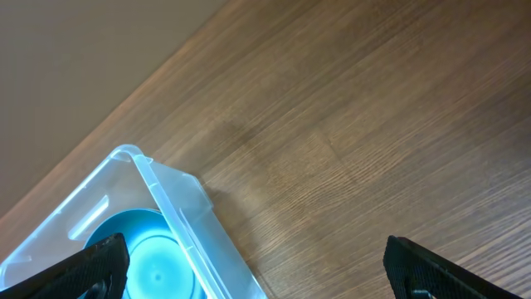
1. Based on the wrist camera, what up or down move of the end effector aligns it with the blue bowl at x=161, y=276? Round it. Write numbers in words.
down: twenty-five centimetres
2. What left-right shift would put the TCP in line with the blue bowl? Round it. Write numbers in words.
left: fourteen centimetres
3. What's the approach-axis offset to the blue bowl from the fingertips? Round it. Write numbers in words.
nineteen centimetres
